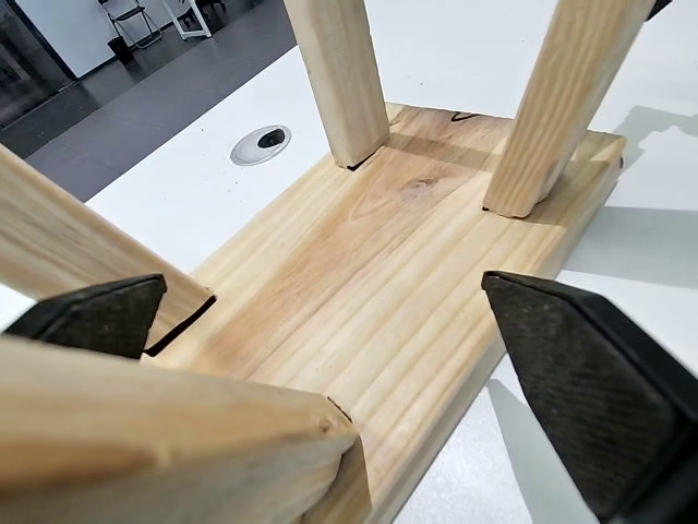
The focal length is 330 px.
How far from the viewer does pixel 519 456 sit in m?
0.113

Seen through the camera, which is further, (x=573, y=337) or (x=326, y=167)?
(x=326, y=167)

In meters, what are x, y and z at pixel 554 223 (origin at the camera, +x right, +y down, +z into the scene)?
(0.095, -0.023, 0.150)

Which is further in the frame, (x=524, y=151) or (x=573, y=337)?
(x=524, y=151)

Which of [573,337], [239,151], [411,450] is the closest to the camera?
[573,337]

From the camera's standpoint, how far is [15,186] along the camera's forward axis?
116 mm

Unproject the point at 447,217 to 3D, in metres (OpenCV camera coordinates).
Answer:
(0.054, -0.030, 0.173)

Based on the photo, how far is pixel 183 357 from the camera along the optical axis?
174 millimetres

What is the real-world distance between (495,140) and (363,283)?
121 millimetres

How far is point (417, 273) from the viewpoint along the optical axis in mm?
158

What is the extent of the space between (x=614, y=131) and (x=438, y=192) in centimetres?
12.1

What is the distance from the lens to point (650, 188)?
0.167 m

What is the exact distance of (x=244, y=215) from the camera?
0.267m

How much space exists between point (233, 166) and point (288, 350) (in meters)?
0.244

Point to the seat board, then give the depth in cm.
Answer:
(371, 273), 16.6 cm

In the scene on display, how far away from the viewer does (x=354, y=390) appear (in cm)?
13.3

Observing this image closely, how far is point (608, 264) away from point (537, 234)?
0.034m

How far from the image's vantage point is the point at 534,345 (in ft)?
0.242
